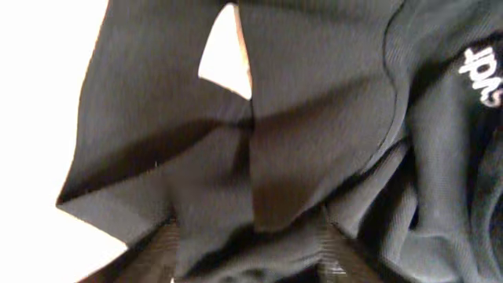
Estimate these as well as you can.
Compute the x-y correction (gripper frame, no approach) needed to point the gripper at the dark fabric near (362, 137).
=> Right: 5 cm, then up: 3 cm
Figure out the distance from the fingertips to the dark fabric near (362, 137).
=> Roughly 6 cm
